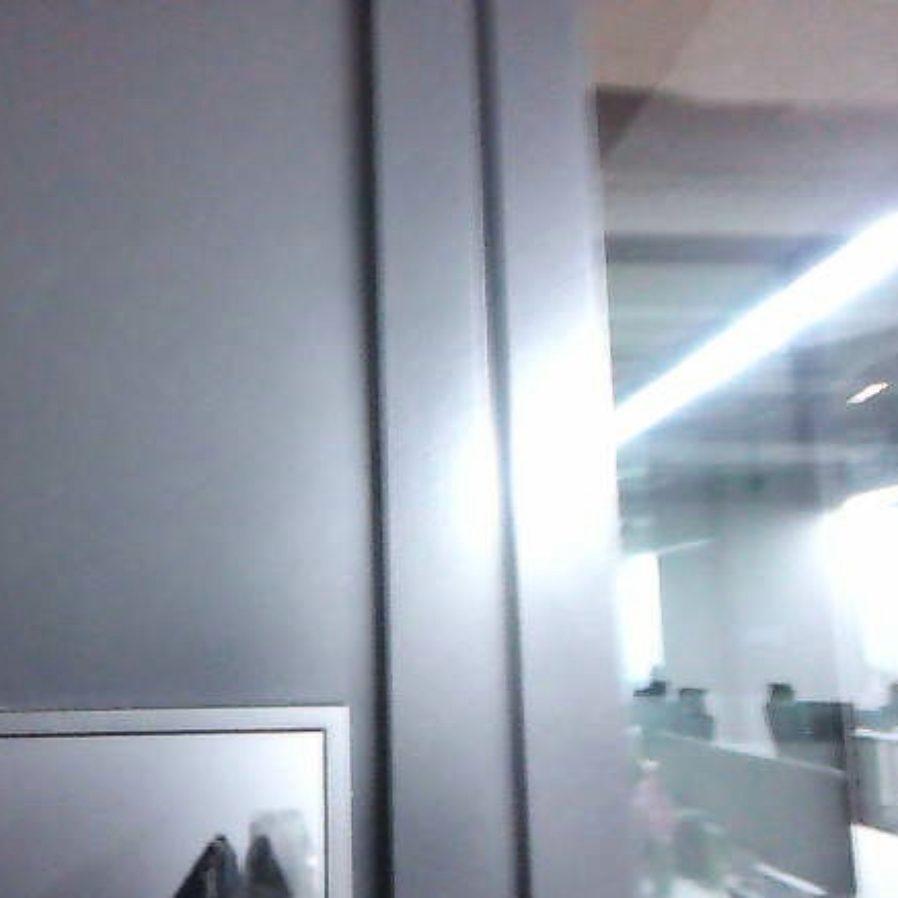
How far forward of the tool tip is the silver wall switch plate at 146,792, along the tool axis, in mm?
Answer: 69 millimeters
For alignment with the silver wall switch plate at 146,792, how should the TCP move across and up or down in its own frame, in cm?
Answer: Left: 3.1 centimeters and down: 7.2 centimeters
